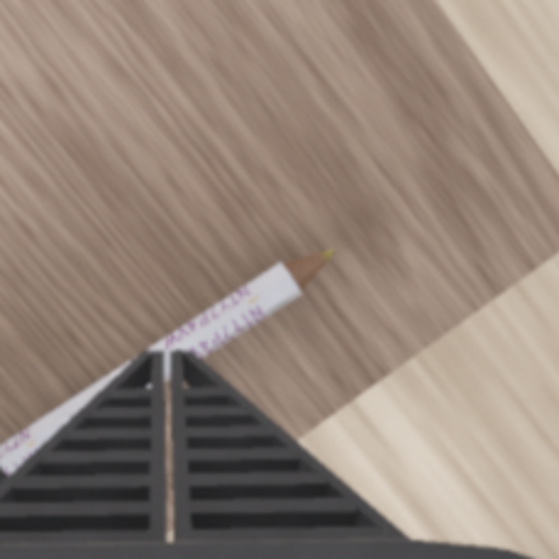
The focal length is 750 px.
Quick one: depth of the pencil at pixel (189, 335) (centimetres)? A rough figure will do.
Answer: about 19 cm
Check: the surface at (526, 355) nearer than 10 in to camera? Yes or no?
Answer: yes
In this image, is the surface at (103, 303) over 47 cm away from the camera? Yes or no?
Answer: no
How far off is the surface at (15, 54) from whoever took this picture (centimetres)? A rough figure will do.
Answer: about 17 cm
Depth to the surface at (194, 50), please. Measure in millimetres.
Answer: about 181 mm
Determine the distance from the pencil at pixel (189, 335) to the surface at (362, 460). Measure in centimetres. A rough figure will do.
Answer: about 6 cm
